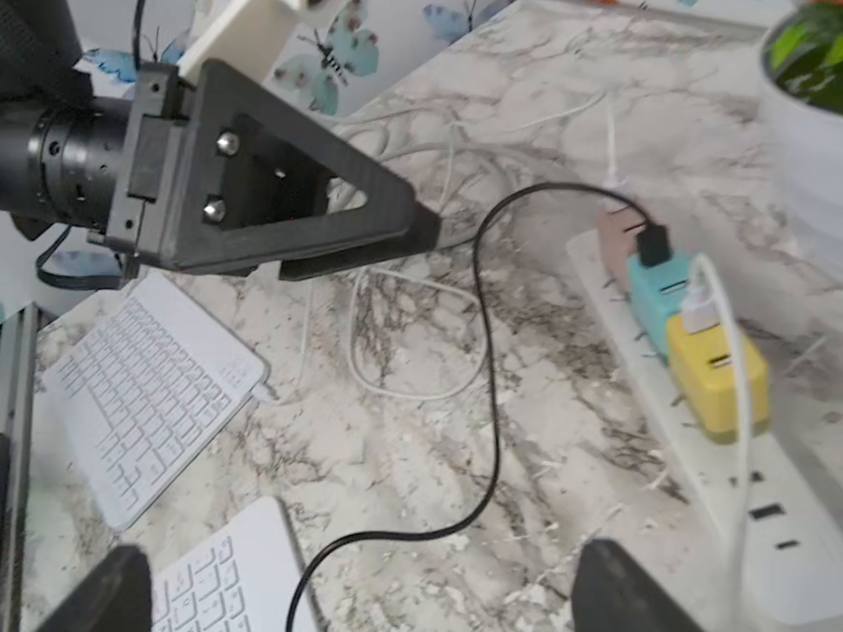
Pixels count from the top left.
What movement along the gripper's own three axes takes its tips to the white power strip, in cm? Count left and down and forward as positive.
-17.3, +11.9, +8.2
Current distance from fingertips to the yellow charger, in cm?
21.4
